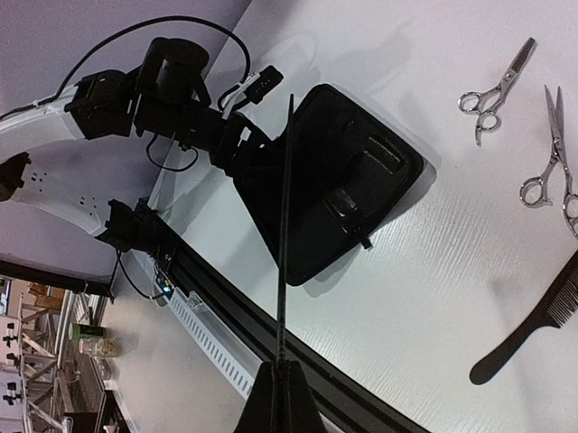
Any open case in view? Answer: yes
